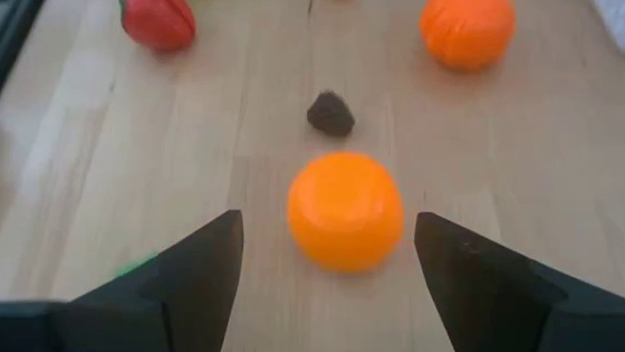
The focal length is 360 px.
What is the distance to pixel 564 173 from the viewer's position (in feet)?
0.628

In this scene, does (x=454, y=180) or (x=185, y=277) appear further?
(x=454, y=180)

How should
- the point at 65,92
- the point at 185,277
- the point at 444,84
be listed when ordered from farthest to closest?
the point at 65,92 → the point at 444,84 → the point at 185,277

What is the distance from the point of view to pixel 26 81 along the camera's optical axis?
0.260 meters

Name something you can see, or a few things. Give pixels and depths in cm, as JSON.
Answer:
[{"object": "orange pumpkin", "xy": [467, 22], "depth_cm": 19.7}, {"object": "orange ball", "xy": [345, 211], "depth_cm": 14.6}]

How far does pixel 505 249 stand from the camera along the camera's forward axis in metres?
0.082

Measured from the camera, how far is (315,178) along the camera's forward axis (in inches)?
6.13

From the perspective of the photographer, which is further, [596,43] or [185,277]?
[596,43]

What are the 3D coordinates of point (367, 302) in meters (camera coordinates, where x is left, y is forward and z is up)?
(-0.026, 0.175, -0.060)

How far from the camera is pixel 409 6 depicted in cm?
25.1

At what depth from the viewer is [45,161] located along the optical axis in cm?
22.7

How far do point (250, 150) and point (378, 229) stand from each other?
3.95 inches

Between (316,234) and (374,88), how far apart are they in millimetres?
115

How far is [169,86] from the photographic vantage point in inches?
9.56

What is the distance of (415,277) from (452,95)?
110 millimetres

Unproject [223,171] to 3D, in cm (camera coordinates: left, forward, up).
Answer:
(5.2, 21.2, 0.3)

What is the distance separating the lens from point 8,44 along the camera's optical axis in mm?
273

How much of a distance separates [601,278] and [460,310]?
0.129 m
